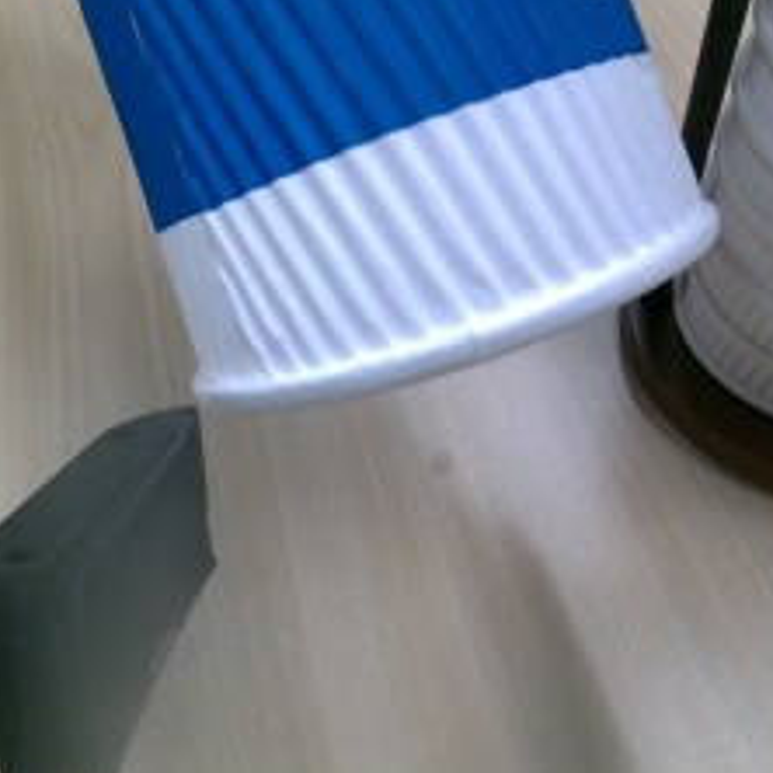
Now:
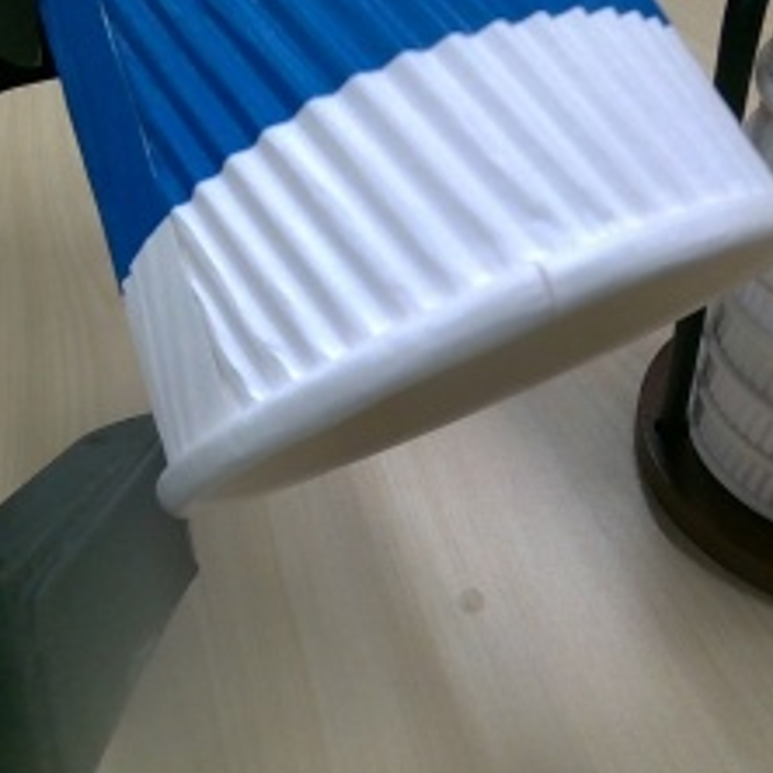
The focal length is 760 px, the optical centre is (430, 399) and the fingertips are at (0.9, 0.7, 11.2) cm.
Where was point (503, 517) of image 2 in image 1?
[479, 382]
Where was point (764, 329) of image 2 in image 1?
[755, 206]
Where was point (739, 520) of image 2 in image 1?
[712, 398]
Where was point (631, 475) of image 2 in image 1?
[611, 345]
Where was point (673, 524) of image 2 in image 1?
[646, 395]
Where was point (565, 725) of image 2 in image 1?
[522, 583]
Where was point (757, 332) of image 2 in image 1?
[747, 209]
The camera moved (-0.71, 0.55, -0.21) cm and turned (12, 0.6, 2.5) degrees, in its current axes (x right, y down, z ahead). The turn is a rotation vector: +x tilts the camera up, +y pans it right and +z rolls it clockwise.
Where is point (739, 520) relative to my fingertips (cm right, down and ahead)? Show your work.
In image 1: (712, 398)
Lens distortion: small
With the camera's turn undone = (712, 398) rotated by (-12, -0.6, -2.5) degrees = (712, 547)
Disparity in x = 712 − 739 = -27 px
Pixels from centre = 712 − 430 = 282 px
Depth = (focal length × move right − pixels from centre × move ahead) ÷ disparity = (760 × (-0.71) − 282 × (-0.21)) ÷ (-27) = (-539.6 − (-59.22)) ÷ (-27) = -480.38 ÷ (-27) = 17.8 cm
Right of the camera = (x − centre x) × depth ÷ focal length = (739 − 430) × 17.8 ÷ 760 = 7.2 cm
Down from the camera = (y − centre y) × depth ÷ focal length = (520 − 399) × 17.8 ÷ 760 = 2.8 cm
From the fingertips = (right, down, depth) − fingertips = (7.2, 2.8, 17.8) − (0.9, 0.7, 11.2) = (6.3, 2.1, 6.6) cm
Between the fingers? no
